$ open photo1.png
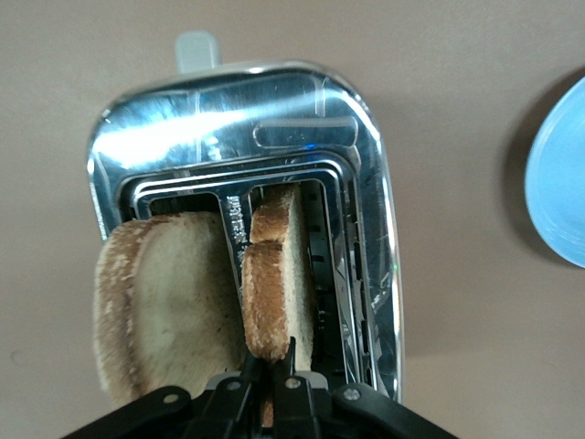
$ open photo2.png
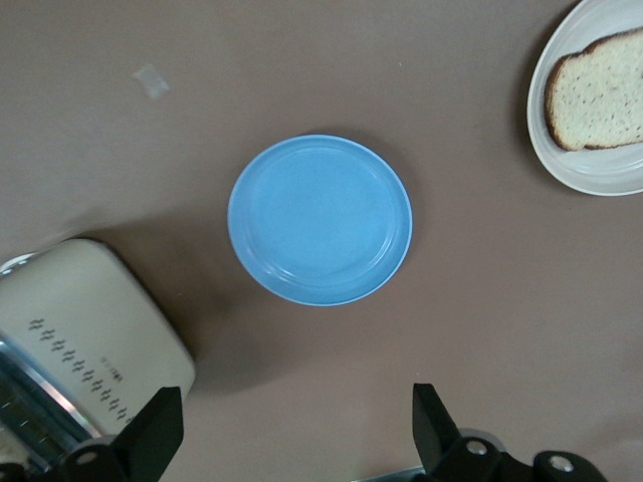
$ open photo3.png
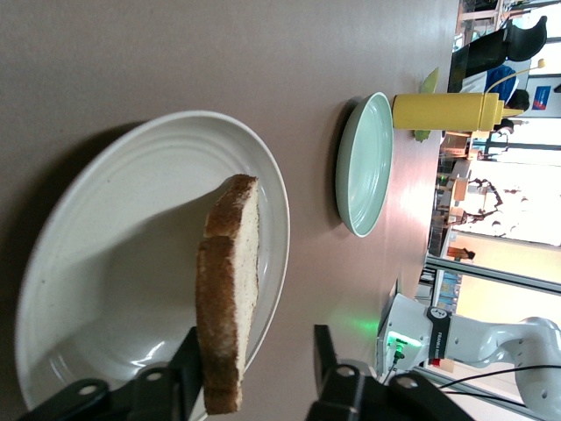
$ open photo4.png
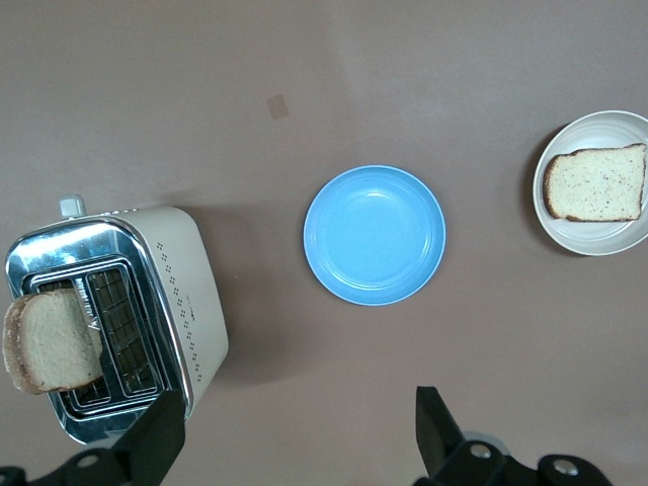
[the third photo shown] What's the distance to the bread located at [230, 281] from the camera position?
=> around 126mm
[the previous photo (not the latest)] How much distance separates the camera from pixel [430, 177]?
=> around 1273mm
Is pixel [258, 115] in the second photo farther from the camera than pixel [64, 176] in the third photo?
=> yes
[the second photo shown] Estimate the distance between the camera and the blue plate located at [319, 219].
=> around 435mm
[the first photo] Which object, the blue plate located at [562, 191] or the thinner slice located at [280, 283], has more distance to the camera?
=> the blue plate
